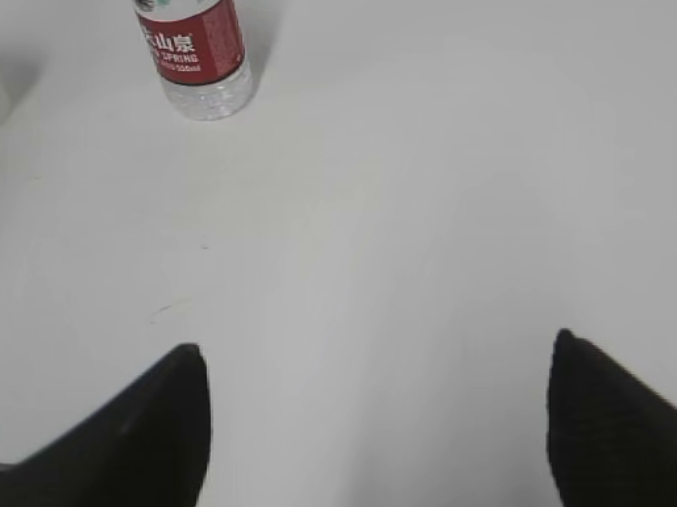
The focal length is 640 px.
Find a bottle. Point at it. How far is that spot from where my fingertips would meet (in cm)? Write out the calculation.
Where the fingertips would meet: at (378, 384), depth ≈ 12.1 cm
Bottle: at (191, 36), depth ≈ 41.1 cm
Ahead = object depth - fingertip depth = 41.1 - 12.1 = 29.0 cm
Right of the fingertips ≈ -12.1 cm
Down from the fingertips ≈ -16.0 cm
Total distance = √(ahead² + right² + down²) = √(29.0² + (-12.1)² + (-16.0)²) = 35.3 cm
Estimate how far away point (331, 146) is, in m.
0.45
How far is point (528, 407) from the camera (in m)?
0.34
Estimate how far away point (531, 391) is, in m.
0.35
